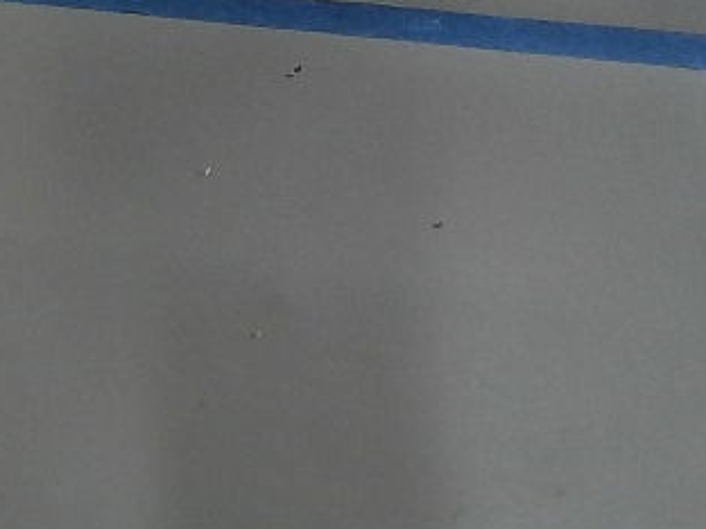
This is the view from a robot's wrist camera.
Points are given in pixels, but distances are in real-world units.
Q: distance between the spot at pixel (x=673, y=231) and the spot at pixel (x=53, y=231)? Roughly is fine. Answer: Approx. 20 centimetres.
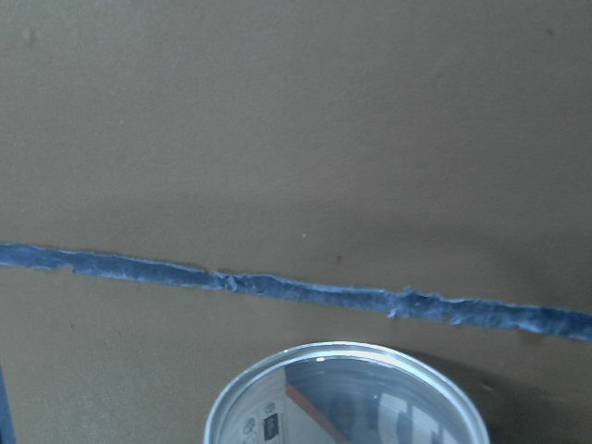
Q: distance between the spot at pixel (x=274, y=15) and the spot at pixel (x=220, y=46)? Roughly is fine. Answer: Approx. 2 centimetres.
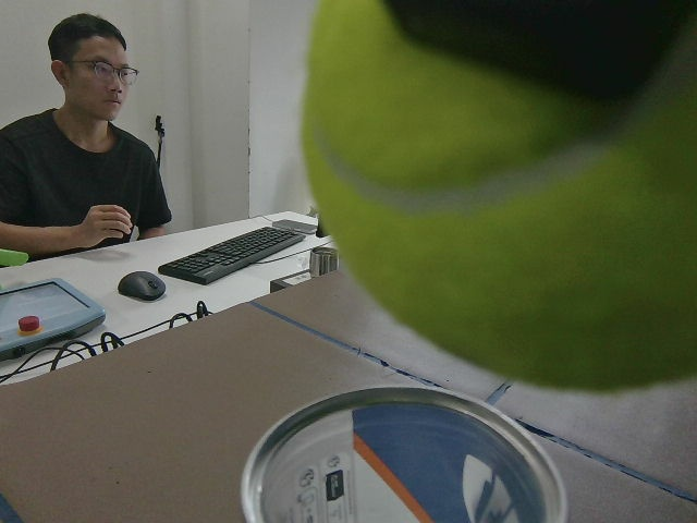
Q: distance between the spot at pixel (x=471, y=335) and the spot at pixel (x=591, y=217)? Roughly is fine. Answer: Approx. 4 centimetres.
